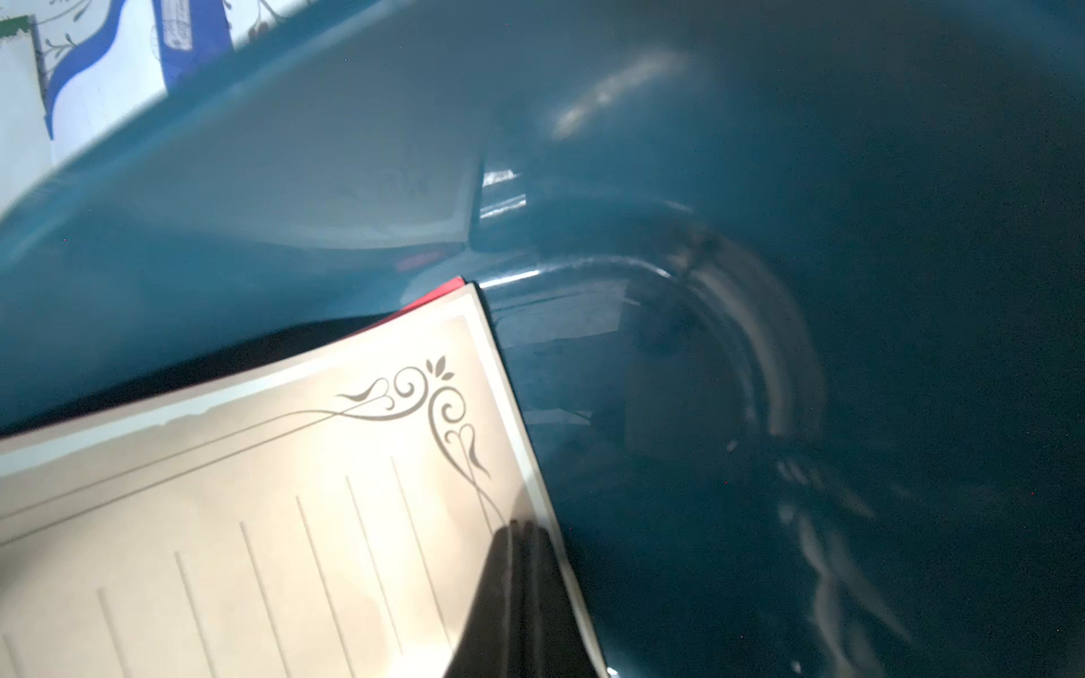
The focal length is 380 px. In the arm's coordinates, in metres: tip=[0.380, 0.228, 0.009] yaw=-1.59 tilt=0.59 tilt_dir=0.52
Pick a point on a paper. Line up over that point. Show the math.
Paper: pixel (261, 538)
Where the gripper would land: (528, 549)
Offset right in the picture ≈ -0.063 m
Offset up in the picture ≈ 0.002 m
Picture right, in the arm's axes = (cos(yaw), sin(yaw)) = (cos(-1.59), sin(-1.59)) = (-0.019, -1.000)
Picture up, in the arm's axes = (-sin(yaw), cos(yaw)) = (1.000, -0.019)
Move = offset right × picture right + offset up × picture up = -0.063 × (-0.019, -1.000) + 0.002 × (1.000, -0.019) = (0.003, 0.063) m
Target = tip + move = (0.380, 0.228) + (0.003, 0.063) = (0.383, 0.291) m
Length of the move = √(0.003² + 0.063²) = 0.063 m
Lined up to begin with (within 0.02 m)? 0.063 ≥ 0.02, so no
